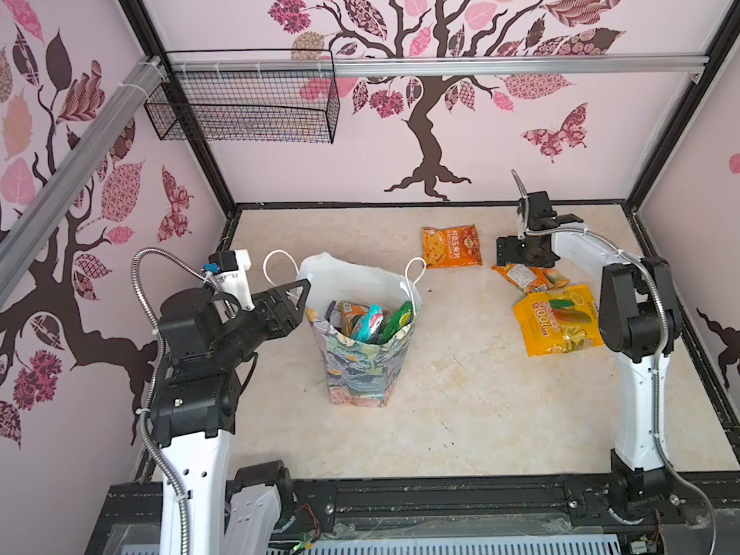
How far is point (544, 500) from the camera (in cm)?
76.8
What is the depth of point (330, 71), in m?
0.923
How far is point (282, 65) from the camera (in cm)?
90.9
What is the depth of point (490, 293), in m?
1.045
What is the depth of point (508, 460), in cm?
81.0
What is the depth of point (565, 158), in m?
1.186
